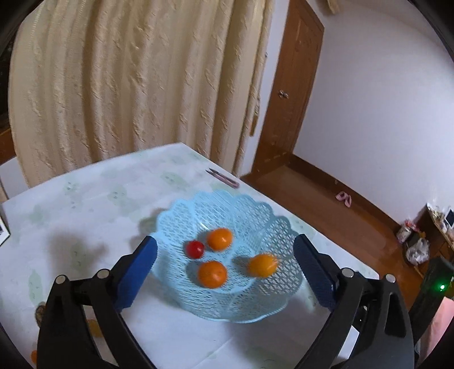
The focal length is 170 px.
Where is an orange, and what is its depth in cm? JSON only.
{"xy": [212, 272], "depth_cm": 19.8}
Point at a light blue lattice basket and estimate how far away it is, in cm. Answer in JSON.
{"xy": [246, 299], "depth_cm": 19.4}
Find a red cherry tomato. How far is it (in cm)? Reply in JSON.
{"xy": [194, 247], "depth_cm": 23.6}
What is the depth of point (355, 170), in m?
1.813
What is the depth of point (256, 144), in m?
1.532
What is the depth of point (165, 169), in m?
0.433
